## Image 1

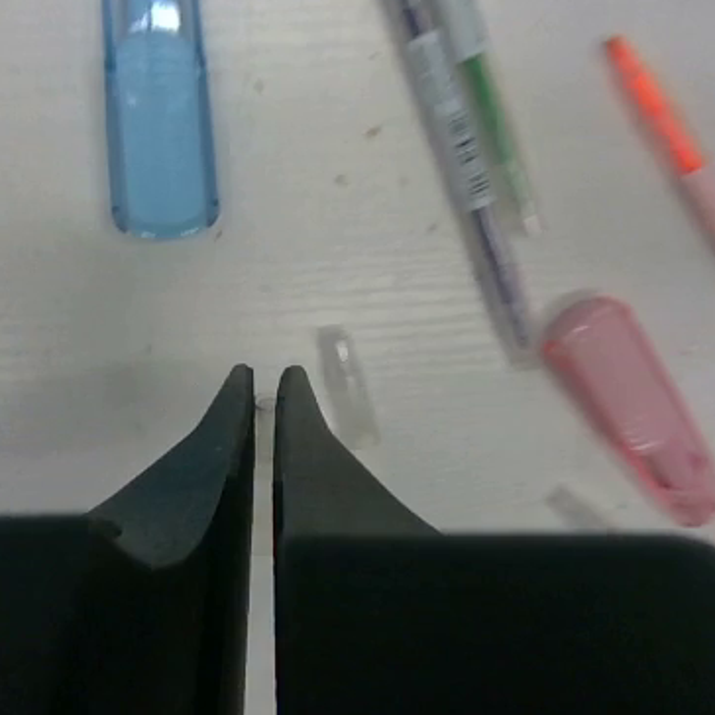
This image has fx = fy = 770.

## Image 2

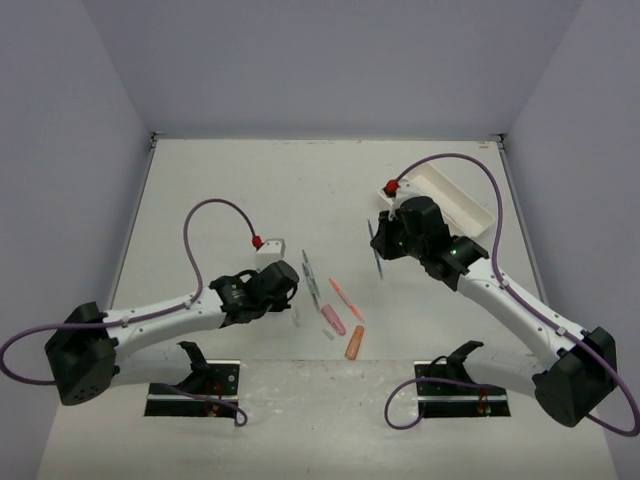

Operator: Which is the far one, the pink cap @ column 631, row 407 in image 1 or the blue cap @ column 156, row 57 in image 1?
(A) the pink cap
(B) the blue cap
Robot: A
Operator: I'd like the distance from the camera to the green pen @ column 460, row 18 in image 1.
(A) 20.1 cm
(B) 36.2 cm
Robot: A
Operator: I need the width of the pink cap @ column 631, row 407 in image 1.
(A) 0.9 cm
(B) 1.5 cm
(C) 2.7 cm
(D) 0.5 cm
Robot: C
